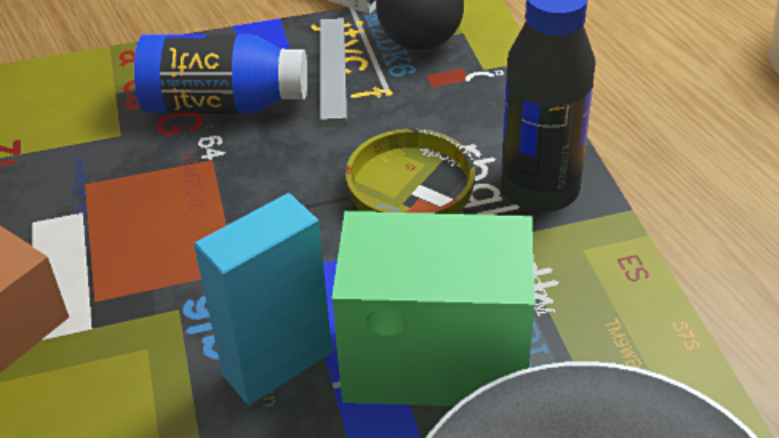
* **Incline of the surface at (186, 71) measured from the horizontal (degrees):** 49°
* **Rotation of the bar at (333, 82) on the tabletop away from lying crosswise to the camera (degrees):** 87°
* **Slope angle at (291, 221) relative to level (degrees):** 1°
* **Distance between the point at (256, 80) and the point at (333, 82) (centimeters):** 5.9 centimeters
